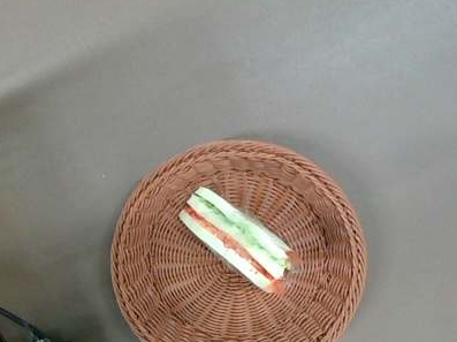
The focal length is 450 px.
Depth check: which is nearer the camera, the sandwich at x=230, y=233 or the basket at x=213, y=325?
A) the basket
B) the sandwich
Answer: B
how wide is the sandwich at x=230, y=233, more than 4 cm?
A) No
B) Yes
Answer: B
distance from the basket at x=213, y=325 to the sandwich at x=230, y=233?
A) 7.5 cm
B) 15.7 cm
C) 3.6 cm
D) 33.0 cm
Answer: B
